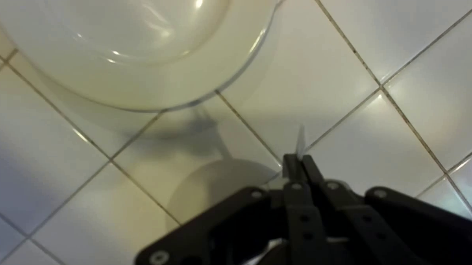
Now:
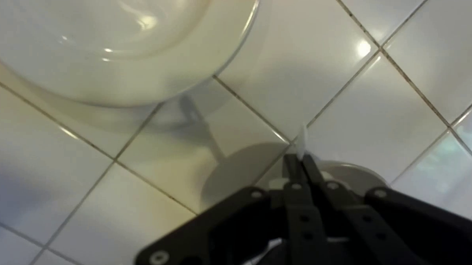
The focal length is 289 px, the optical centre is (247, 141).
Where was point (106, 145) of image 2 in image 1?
[104, 143]
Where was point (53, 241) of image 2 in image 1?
[37, 232]
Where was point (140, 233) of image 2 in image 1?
[123, 237]
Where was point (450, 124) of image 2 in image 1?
[447, 171]
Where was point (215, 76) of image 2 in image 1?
[217, 91]
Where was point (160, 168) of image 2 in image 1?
[153, 174]
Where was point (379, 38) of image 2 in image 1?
[380, 77]
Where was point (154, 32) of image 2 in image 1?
[165, 44]
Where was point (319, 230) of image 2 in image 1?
on the gripper
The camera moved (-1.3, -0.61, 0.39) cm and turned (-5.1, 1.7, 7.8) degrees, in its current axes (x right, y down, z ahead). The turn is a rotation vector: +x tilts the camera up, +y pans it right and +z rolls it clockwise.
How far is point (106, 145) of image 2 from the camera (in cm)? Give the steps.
In image 1: (104, 143)
Lens distortion: small
Corrected for the turn = (104, 143) rotated by (5.1, -1.7, -7.8) degrees = (93, 137)
Shift in x = 93 - 106 = -13 px
Pixels from centre = 93 - 247 = -154 px
Depth = (focal length * move right - pixels from centre * move ahead) / shift = (289 * (-1.3) - (-154) * 0.39) / (-13) = (-375.7 - (-60.06)) / (-13) = -315.64 / (-13) = 24.3 cm
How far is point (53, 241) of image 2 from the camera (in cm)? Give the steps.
In image 1: (37, 232)
Lens distortion: small
Corrected for the turn = (37, 232) rotated by (5.1, -1.7, -7.8) degrees = (42, 234)
Shift in x = 42 - 53 = -11 px
Pixels from centre = 42 - 247 = -205 px
Depth = (focal length * move right - pixels from centre * move ahead) / shift = (289 * (-1.3) - (-205) * 0.39) / (-11) = (-375.7 - (-79.95)) / (-11) = -295.75 / (-11) = 26.9 cm
